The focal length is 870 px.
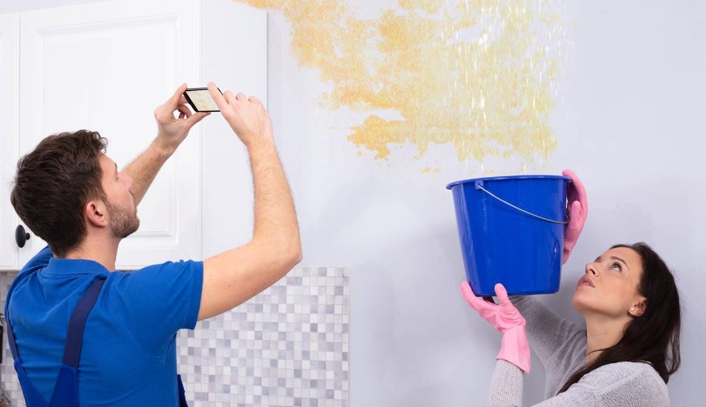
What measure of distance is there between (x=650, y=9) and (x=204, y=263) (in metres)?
1.21

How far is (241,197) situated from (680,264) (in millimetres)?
1079

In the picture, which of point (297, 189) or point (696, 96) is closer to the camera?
point (696, 96)

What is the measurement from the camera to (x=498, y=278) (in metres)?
1.86

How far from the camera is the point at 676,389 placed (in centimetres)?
199

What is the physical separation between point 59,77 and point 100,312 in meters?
0.96

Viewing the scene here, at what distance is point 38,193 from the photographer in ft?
5.41

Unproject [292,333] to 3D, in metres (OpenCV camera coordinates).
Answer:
(-0.16, 0.35, 2.35)

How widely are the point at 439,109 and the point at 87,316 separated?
1066 mm

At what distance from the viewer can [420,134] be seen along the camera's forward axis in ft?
7.39

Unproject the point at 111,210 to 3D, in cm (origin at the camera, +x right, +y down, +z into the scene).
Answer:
(-47, 1, 170)

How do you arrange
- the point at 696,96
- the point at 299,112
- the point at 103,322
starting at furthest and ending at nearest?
the point at 299,112
the point at 696,96
the point at 103,322

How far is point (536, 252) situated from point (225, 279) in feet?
2.22

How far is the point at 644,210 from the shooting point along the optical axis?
80.1 inches

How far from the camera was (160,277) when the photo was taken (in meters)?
1.55

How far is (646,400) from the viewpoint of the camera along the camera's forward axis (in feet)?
5.66

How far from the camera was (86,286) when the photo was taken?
1.61 meters

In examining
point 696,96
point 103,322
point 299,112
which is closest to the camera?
point 103,322

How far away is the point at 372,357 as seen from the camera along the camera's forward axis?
2288mm

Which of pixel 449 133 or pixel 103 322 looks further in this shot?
pixel 449 133

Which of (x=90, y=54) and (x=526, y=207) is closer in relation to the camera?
(x=526, y=207)

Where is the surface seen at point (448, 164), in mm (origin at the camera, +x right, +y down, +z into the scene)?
(243, -100, 2225)

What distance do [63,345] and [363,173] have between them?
3.19ft
